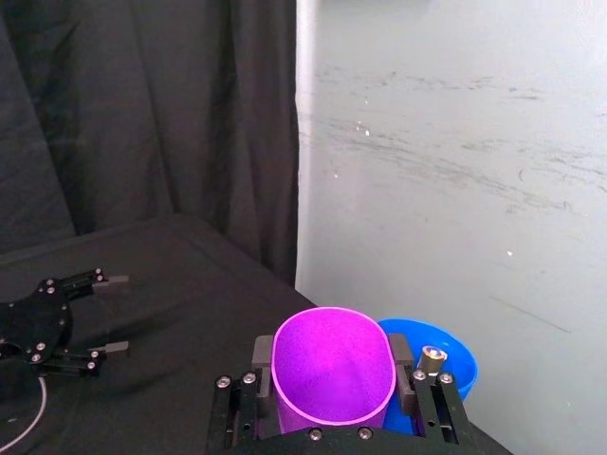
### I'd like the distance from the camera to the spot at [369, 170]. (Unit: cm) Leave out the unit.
78.0

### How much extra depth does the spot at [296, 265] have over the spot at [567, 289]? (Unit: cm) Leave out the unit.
51.3

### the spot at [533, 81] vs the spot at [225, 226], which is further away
spot at [225, 226]

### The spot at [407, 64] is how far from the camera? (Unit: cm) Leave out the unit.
64.5

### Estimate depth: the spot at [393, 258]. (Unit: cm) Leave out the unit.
79.5

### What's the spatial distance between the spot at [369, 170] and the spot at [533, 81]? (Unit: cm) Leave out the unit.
33.7

